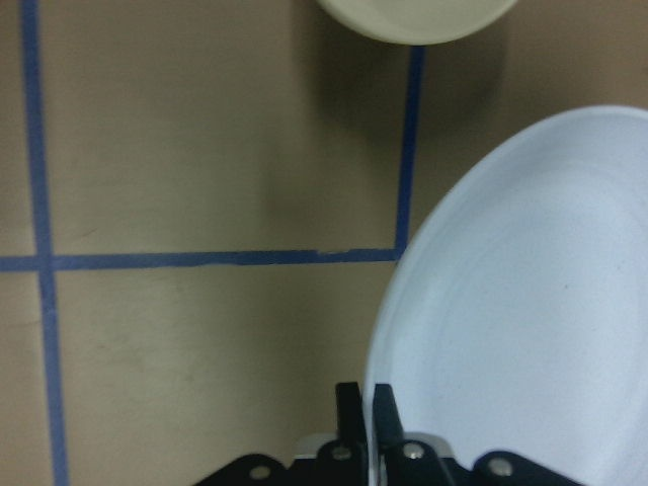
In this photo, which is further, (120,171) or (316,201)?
(316,201)

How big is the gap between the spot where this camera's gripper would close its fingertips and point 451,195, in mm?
81

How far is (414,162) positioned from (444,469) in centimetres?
25.9

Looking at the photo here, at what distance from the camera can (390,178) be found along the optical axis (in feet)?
1.11

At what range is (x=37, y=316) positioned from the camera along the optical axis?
1.002ft

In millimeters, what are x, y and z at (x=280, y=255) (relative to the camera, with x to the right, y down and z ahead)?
(-32, 8, 332)

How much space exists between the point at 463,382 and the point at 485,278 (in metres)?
0.04

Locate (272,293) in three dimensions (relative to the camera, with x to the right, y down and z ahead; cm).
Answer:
(-3.9, 3.5, 33.6)

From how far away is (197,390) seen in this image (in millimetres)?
339

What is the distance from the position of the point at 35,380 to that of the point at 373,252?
24.6cm

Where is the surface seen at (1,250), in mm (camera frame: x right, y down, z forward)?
(-203, 4, 293)

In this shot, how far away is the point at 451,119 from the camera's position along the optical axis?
13.30 inches

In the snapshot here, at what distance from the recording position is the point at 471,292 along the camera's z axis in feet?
0.61

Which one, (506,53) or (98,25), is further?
(506,53)

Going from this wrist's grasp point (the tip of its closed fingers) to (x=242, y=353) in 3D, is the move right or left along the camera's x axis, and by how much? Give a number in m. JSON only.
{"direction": "left", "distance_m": 0.074}

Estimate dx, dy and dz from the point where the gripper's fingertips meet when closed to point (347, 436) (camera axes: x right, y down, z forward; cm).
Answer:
(-0.7, -0.7, -3.8)

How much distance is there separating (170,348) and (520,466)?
0.892 ft

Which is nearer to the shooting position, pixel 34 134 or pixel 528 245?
pixel 528 245

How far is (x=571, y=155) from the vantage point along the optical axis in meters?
0.19

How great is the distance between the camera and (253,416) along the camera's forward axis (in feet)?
1.16

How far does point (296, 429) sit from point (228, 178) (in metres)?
0.20

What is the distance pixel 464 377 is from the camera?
19.0cm

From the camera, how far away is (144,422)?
1.100 ft

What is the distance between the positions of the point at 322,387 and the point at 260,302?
0.09 metres

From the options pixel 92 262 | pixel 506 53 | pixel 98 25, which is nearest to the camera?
pixel 98 25

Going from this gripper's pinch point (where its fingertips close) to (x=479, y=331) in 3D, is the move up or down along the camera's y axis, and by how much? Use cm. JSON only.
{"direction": "up", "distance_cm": 2.2}

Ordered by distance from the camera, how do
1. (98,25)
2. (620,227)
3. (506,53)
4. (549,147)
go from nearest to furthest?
(549,147) < (620,227) < (98,25) < (506,53)
